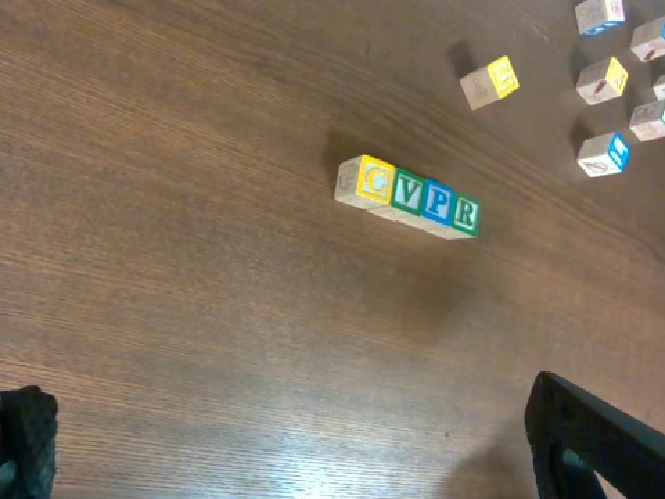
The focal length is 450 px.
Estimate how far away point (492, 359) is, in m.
0.401
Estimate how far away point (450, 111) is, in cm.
39.9
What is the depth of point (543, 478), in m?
0.085
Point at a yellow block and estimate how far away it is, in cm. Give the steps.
Location: (500, 69)
Edge pixels: (496, 60), (510, 93)
Apparent size = √((510 − 496)² + (93 − 60)²) = 36 px
Physical size ≈ 3.1 cm
Depth = focal length × physical size ÷ apparent size = 450 × 3.1 ÷ 36 = 38.8 cm
